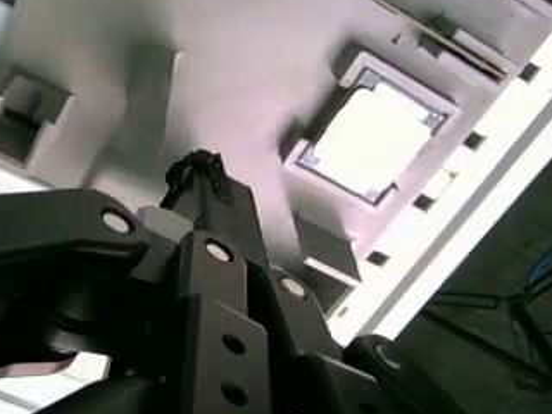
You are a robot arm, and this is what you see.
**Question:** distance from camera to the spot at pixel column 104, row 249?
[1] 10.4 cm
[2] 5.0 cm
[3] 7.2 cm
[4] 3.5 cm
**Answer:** [1] 10.4 cm

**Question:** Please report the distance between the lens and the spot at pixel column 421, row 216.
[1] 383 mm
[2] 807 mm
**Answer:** [1] 383 mm

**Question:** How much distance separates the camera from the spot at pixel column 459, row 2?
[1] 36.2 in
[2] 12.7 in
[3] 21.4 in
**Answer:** [2] 12.7 in

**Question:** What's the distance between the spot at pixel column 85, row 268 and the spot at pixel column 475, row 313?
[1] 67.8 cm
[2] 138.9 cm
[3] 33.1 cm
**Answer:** [2] 138.9 cm

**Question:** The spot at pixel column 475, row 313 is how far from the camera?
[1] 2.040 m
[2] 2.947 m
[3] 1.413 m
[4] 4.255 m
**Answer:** [3] 1.413 m

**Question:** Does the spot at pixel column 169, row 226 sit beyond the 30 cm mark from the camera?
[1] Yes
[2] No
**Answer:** [2] No

